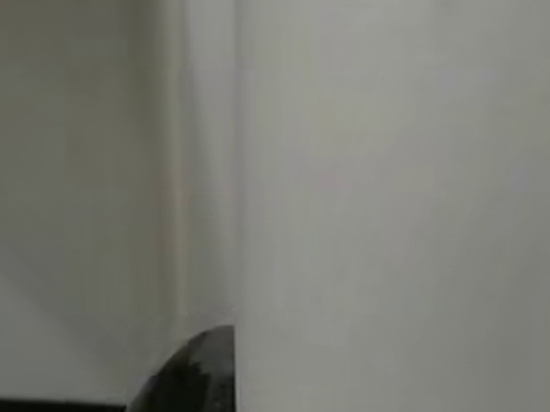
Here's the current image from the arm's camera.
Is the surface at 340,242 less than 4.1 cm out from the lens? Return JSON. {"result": false}
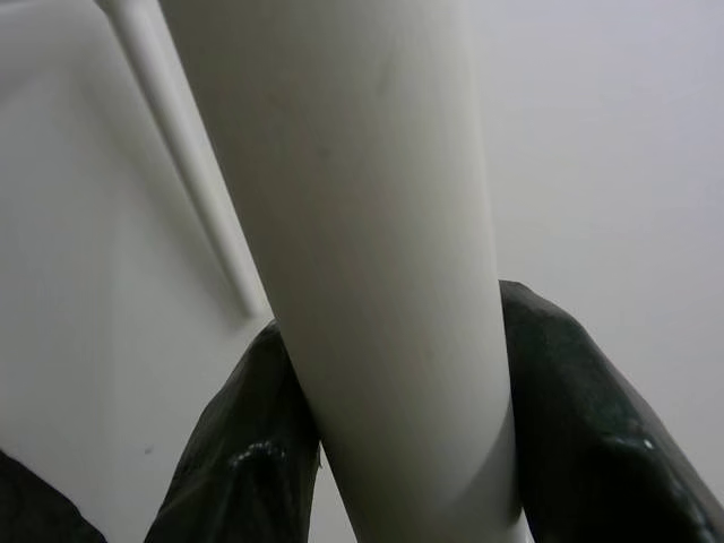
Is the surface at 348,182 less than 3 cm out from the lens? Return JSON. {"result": false}
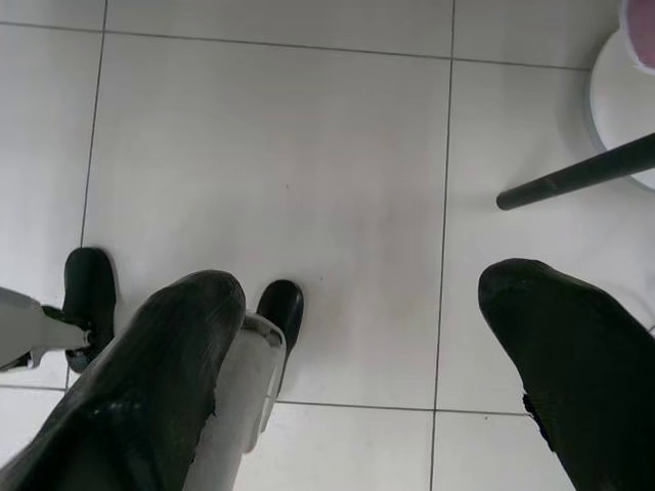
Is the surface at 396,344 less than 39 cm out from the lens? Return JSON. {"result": false}
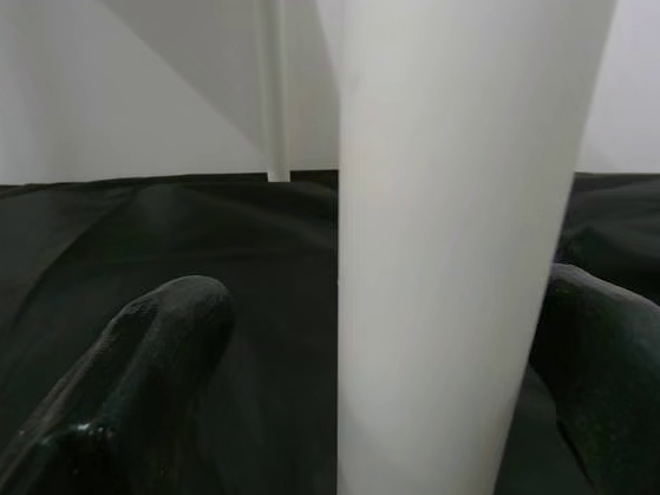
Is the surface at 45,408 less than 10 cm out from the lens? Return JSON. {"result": true}
